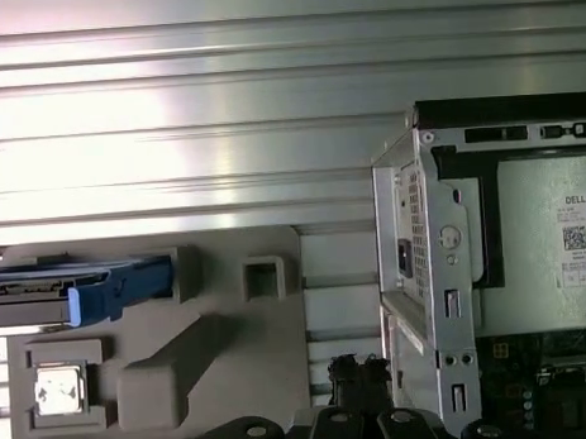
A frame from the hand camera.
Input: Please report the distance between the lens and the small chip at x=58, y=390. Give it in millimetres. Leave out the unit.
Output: 361
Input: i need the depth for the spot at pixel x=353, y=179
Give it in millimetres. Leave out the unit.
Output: 371
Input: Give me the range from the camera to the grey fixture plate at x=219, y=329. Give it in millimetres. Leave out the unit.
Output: 367
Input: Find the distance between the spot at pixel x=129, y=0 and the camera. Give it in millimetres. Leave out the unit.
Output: 380
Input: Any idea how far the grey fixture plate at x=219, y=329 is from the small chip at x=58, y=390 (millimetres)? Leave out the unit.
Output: 117
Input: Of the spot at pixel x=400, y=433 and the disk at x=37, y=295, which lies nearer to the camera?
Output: spot at pixel x=400, y=433
